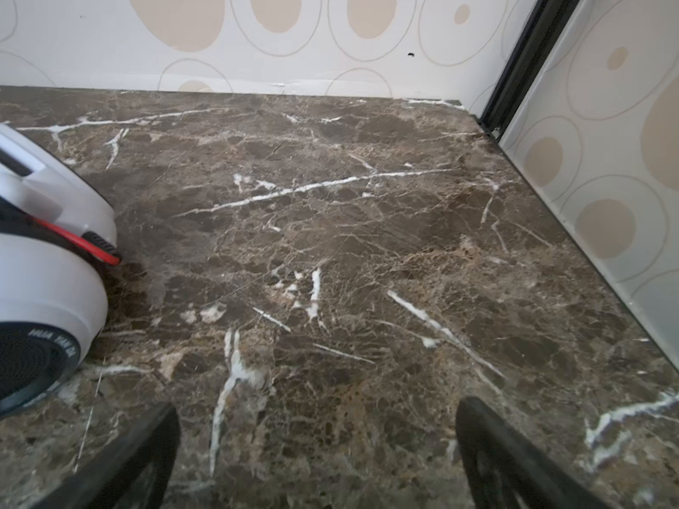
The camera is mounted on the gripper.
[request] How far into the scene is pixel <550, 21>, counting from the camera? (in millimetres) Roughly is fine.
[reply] 346
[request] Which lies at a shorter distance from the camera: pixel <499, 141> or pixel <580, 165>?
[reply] pixel <580, 165>
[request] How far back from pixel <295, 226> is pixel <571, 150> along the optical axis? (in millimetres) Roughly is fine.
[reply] 111
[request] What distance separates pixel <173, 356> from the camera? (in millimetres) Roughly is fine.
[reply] 166
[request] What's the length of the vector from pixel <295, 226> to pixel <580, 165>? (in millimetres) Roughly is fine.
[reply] 331
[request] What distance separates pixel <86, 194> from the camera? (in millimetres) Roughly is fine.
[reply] 154
